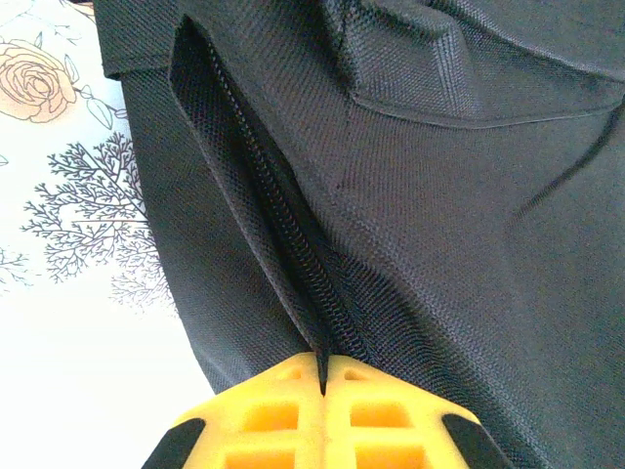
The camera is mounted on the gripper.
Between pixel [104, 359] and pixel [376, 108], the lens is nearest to pixel [376, 108].
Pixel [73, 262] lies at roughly 14 centimeters from the camera.
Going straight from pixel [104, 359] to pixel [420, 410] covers 13 centimeters.
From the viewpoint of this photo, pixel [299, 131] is 8 centimeters away.
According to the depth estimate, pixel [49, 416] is 13 centimeters from the camera.
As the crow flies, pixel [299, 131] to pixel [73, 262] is 11 centimeters.
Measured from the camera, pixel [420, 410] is 7 centimeters away.
